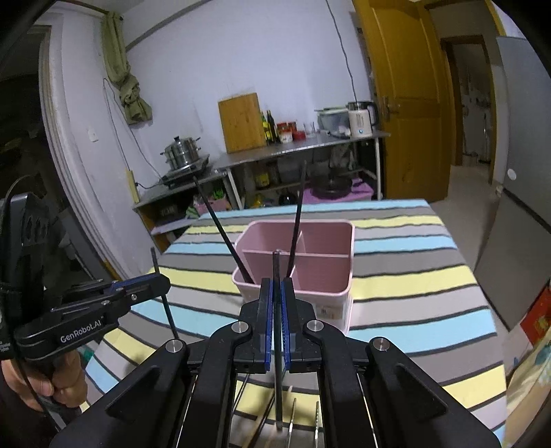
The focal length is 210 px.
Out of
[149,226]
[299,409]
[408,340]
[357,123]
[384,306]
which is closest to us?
[299,409]

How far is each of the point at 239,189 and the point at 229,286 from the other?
1207 millimetres

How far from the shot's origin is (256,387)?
0.742 feet

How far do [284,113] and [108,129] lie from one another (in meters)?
1.343

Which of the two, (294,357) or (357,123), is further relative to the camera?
(357,123)

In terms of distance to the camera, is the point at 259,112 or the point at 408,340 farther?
the point at 259,112

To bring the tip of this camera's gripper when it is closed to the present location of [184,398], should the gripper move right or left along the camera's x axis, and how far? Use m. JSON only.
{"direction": "left", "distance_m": 0.033}

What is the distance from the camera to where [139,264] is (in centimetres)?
126.9

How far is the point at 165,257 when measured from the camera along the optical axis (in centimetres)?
53.5

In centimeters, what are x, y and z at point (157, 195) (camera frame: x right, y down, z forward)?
(-77.8, -24.0, 125.6)

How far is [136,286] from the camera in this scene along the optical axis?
0.141 metres

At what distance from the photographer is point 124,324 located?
0.353 meters

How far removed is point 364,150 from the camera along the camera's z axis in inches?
58.71

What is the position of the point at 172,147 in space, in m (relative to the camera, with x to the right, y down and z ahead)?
(-0.691, -0.571, 1.242)

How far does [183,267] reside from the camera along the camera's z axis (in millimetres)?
483

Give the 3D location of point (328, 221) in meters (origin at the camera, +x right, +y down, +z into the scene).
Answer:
(0.071, -0.013, 0.270)

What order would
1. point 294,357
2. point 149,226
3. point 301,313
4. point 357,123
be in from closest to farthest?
point 294,357
point 301,313
point 357,123
point 149,226

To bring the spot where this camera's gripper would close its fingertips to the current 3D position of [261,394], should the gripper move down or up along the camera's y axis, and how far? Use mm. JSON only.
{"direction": "down", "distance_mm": 176}

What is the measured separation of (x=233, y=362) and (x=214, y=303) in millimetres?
333

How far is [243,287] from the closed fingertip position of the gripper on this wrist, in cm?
13.4

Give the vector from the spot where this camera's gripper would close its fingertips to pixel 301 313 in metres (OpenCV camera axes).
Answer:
(0.011, 0.001, -0.038)

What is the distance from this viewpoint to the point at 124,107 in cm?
115.9

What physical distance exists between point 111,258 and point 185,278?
1.098 meters

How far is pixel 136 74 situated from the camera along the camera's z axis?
3.674 ft

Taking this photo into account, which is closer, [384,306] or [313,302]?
[313,302]

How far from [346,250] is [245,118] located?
148.7 cm

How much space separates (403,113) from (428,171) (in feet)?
1.940
